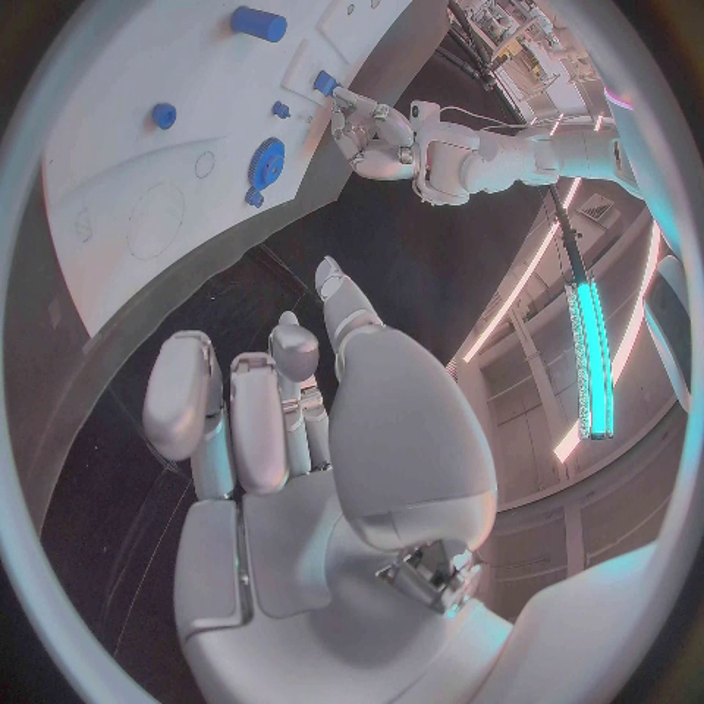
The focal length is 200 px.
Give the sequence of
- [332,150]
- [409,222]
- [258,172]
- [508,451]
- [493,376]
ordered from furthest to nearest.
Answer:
1. [493,376]
2. [508,451]
3. [409,222]
4. [332,150]
5. [258,172]

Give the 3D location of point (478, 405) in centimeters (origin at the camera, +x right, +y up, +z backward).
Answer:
(164.3, -53.2, -205.9)

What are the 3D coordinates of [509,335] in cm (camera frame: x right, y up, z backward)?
(222.8, 17.4, -211.7)

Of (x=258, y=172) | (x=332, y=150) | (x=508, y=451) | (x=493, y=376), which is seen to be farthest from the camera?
(x=493, y=376)

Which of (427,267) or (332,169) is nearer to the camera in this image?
(332,169)

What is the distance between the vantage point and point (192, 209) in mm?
152

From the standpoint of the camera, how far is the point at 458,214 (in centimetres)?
78.6

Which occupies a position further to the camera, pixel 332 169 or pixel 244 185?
pixel 332 169

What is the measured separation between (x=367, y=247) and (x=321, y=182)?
497 mm

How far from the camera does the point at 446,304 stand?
1058 mm

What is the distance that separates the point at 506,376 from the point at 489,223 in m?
2.101

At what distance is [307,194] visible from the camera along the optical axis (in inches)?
16.91

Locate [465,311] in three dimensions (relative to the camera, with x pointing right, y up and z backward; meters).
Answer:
(0.741, 0.194, -1.069)

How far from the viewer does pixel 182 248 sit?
0.171 metres

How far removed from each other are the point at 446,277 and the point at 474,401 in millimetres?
1664

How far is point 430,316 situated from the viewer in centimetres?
111.2

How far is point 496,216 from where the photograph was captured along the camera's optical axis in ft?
2.449

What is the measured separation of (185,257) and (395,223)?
88.5 centimetres

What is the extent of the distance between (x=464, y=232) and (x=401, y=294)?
436 millimetres

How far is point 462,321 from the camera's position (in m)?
1.108

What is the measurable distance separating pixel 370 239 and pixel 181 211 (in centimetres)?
87.9

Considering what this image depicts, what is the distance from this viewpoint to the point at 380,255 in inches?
37.11

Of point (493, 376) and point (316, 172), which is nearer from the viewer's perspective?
point (316, 172)
